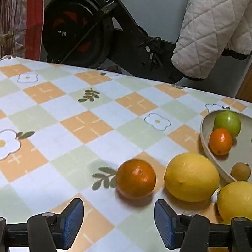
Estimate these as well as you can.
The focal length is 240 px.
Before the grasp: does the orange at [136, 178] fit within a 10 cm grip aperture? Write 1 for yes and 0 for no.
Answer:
1
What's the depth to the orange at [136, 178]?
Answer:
Approximately 23.6 cm.
